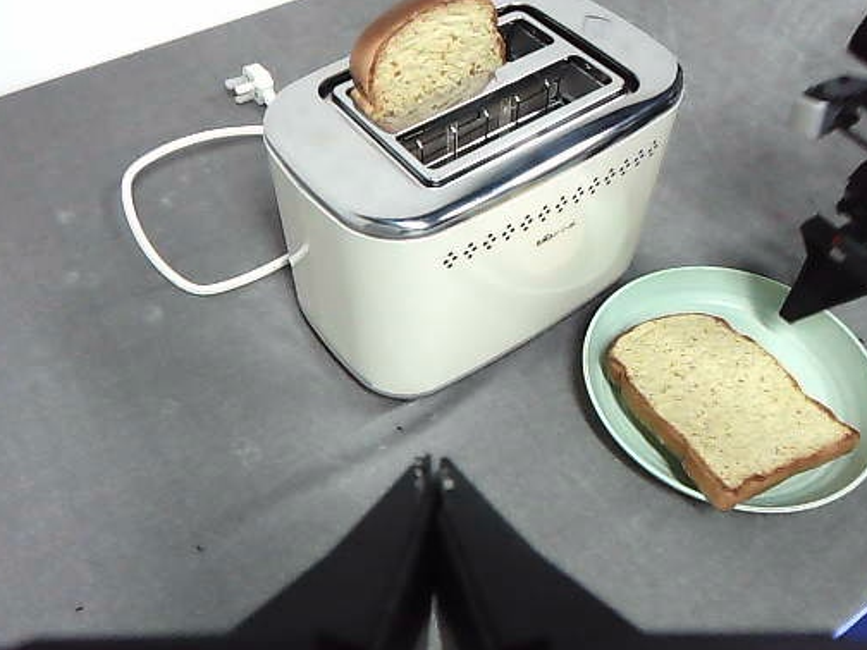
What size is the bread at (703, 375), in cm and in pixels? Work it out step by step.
True size ≈ 13.2 cm
Edge pixels: (655, 320), (790, 474)
Apparent size = √((790 − 655)² + (474 − 320)²) = 205 px
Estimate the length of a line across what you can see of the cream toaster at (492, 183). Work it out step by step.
True size ≈ 25.8 cm
Edge pixels: (290, 263), (674, 112)
Apparent size = √((674 − 290)² + (263 − 112)²) = 413 px
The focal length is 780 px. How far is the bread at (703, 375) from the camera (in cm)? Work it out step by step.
Distance = focal length × true size ÷ apparent size = 780 × 13.2 ÷ 205 = 50.2 cm
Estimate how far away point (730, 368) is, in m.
0.521
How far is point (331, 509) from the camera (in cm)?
49.6
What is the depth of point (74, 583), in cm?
46.8
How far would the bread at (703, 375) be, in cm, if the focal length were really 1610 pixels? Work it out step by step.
Distance = focal length × true size ÷ apparent size = 1610 × 13.2 ÷ 205 = 103.7 cm
